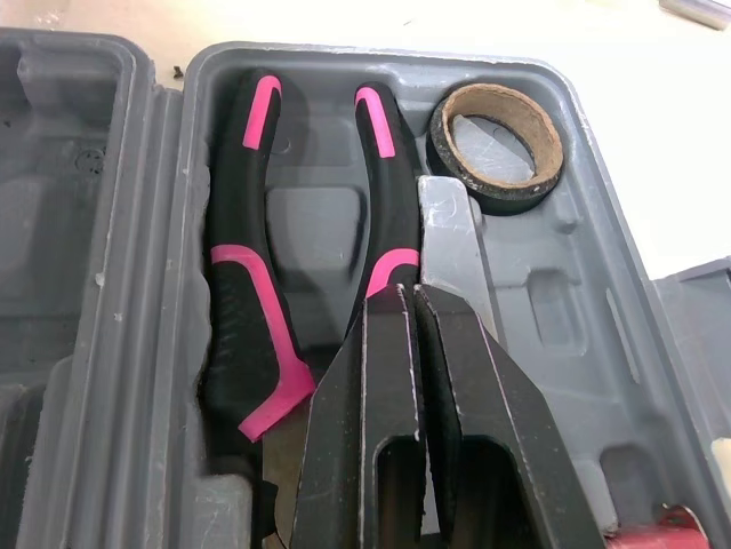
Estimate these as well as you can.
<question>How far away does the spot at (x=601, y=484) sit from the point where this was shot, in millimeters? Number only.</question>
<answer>98</answer>
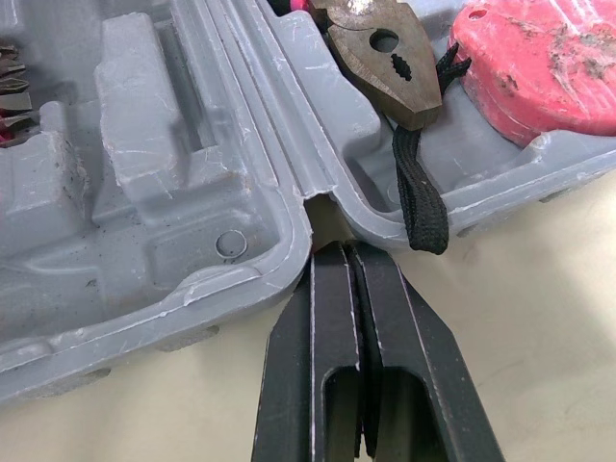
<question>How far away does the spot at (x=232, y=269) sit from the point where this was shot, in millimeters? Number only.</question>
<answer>78</answer>
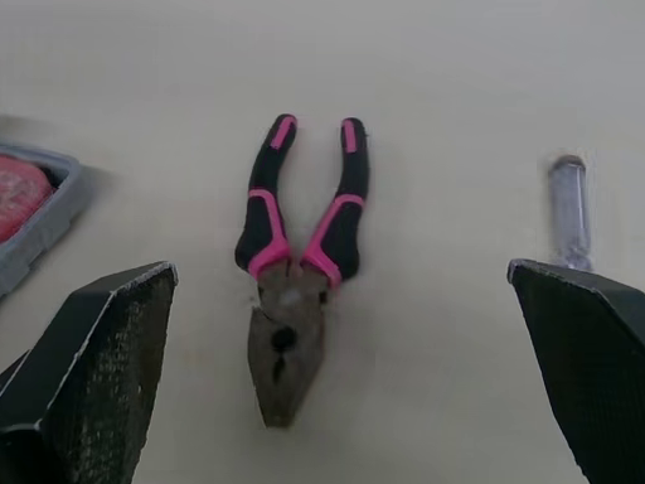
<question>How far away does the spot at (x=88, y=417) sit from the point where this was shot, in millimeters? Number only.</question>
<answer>60</answer>
